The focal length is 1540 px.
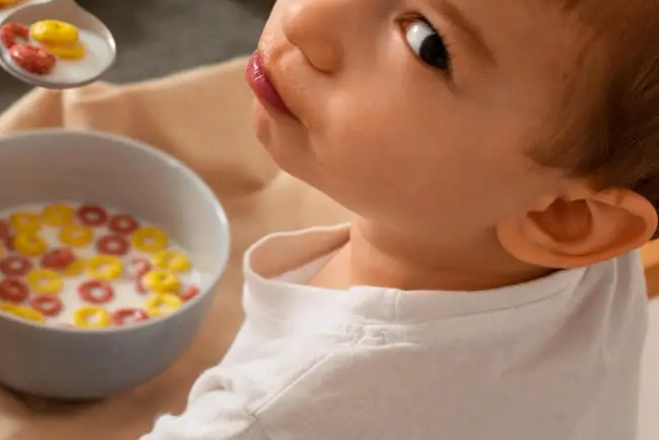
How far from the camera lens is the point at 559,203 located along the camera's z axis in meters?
0.71

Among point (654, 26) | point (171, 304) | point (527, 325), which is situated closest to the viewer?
point (654, 26)

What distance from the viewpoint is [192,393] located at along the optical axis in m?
0.75

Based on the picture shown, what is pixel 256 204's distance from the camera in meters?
1.01

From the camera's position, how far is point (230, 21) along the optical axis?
1.16 metres

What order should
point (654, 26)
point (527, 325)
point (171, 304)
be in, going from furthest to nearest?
point (171, 304) > point (527, 325) > point (654, 26)

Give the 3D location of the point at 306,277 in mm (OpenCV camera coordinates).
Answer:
(-13, 32, 862)

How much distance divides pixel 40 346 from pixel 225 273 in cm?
17

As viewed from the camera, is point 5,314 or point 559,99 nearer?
point 559,99

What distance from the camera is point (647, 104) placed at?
2.12 ft

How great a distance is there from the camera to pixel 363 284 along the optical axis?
80 centimetres

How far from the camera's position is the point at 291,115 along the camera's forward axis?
727 millimetres

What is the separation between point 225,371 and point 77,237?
0.74 feet

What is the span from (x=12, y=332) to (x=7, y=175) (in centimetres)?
14

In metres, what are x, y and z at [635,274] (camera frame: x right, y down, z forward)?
(0.16, 0.03, 0.85)

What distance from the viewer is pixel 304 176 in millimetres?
735

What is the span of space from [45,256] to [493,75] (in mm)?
354

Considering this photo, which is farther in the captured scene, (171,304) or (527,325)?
(171,304)

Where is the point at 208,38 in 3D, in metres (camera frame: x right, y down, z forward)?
(-0.09, -0.13, 1.14)

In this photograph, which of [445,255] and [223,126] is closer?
[445,255]

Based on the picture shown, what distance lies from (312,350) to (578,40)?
0.61ft

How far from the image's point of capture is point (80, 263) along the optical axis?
35.9 inches

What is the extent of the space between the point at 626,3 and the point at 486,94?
72 mm
